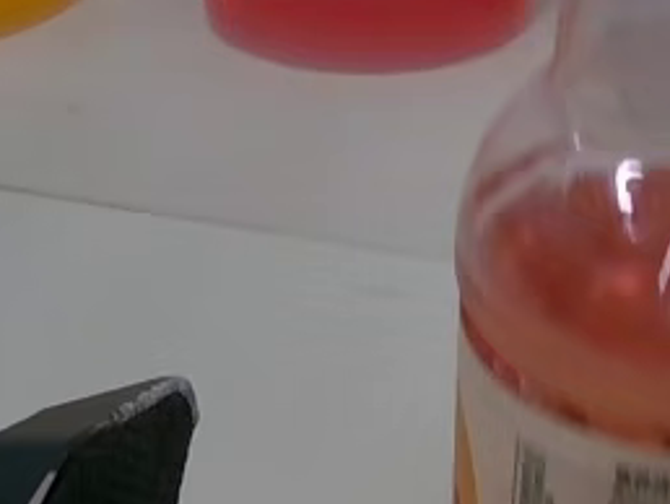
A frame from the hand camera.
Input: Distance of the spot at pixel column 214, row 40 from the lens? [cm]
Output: It's about 50.3cm away.
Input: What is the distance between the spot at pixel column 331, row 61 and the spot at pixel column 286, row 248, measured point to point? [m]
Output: approx 0.134m
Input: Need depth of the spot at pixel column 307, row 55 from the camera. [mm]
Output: 449mm or so.
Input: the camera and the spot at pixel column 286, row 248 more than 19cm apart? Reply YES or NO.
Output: YES.
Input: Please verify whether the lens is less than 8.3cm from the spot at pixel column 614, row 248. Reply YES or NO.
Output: NO.
